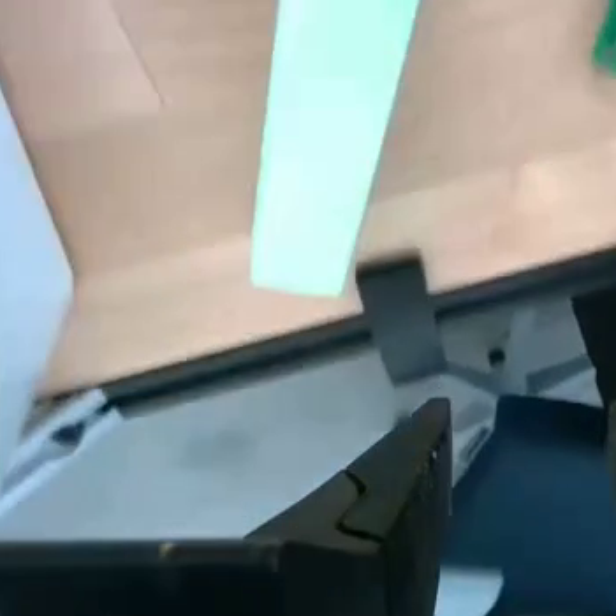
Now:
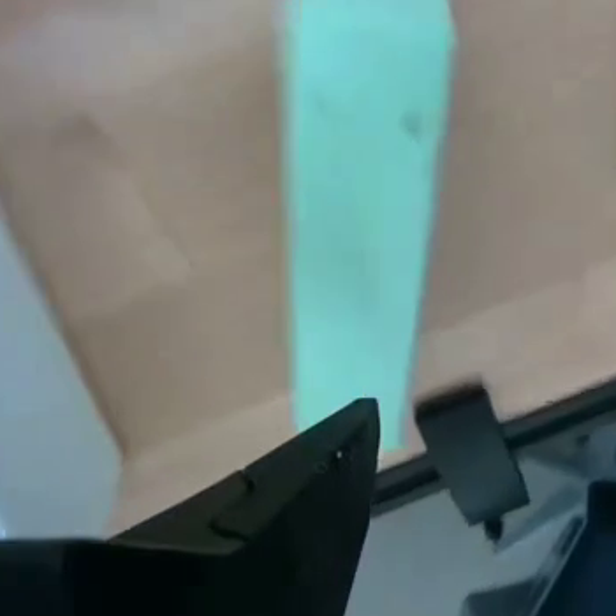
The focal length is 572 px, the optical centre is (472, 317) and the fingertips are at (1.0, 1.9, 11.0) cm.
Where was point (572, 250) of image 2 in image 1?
[512, 143]
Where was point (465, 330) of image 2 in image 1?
[409, 201]
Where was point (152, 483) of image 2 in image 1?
[100, 309]
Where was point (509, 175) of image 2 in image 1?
[467, 61]
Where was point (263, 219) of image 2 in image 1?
[237, 66]
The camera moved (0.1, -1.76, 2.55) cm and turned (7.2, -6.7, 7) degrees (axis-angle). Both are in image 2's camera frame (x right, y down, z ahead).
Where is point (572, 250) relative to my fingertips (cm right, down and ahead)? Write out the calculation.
Match in image 1: (512, 143)
Lens distortion: small
Without the rotation = (512, 143) rotated by (-7.2, 6.7, -7) degrees = (561, 210)
Parallax in y = 210 − 250 = -40 px
Pixels from centre = 210 − 317 = -107 px
Depth = (focal length × move down − pixels from centre × move ahead) / parallax = (572 × (-1.76) − (-107) × 2.55) / (-40) = (-1006.72 − (-272.85)) / (-40) = -733.87 / (-40) = 18.3 cm
Right of the camera = (x − centre x) × depth / focal length = (572 − 472) × 18.3 / 572 = 3.2 cm
Down from the camera = (y − centre y) × depth / focal length = (250 − 317) × 18.3 / 572 = -2.1 cm
Offset = (right, down, depth) − fingertips = (3.2, -2.1, 18.3) − (1.0, 1.9, 11.0) = (2.2, -4.0, 7.3) cm
Between the fingers? no
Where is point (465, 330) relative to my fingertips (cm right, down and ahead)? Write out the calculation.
Match in image 1: (409, 201)
Lens distortion: small
Without the rotation = (409, 201) rotated by (-7.2, 6.7, -7) degrees = (468, 279)
Parallax in y = 279 − 330 = -51 px
Pixels from centre = 279 − 317 = -38 px
Depth = (focal length × move down − pixels from centre × move ahead) / parallax = (572 × (-1.76) − (-38) × 2.55) / (-51) = (-1006.72 − (-96.9)) / (-51) = -909.82 / (-51) = 17.8 cm
Right of the camera = (x − centre x) × depth / focal length = (465 − 472) × 17.8 / 572 = -0.2 cm
Down from the camera = (y − centre y) × depth / focal length = (330 − 317) × 17.8 / 572 = 0.4 cm
Offset = (right, down, depth) − fingertips = (-0.2, 0.4, 17.8) − (1.0, 1.9, 11.0) = (-1.2, -1.5, 6.8) cm
Between the fingers? no
